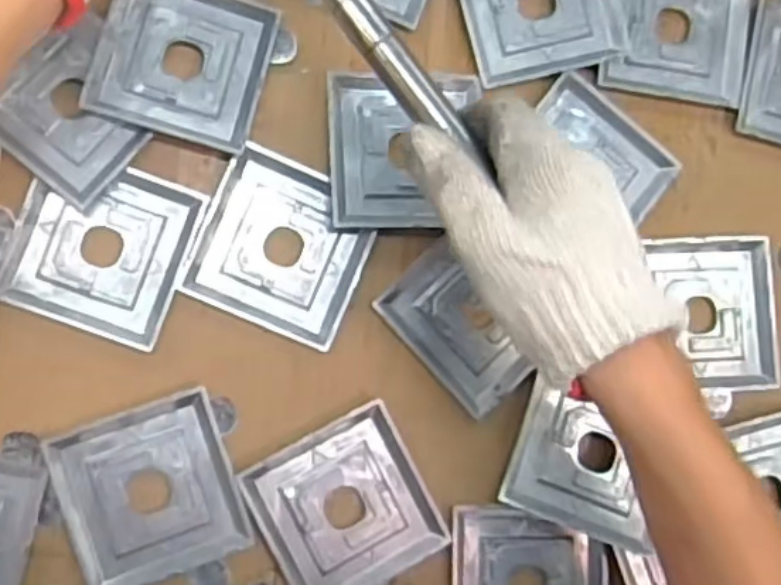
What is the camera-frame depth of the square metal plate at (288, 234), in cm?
45.3
